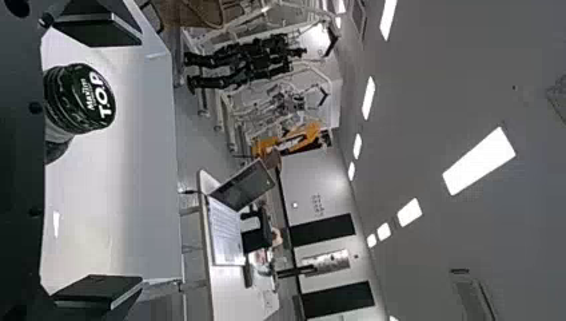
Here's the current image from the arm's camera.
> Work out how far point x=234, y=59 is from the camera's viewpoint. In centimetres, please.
301.9 centimetres.
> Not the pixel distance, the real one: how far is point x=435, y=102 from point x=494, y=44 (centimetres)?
97.0 centimetres.
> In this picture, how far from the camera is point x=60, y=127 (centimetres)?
16.3 centimetres.
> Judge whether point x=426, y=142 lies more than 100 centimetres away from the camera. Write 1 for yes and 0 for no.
1
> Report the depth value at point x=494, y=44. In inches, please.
86.3 inches.
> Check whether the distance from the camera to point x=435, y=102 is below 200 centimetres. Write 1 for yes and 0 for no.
0
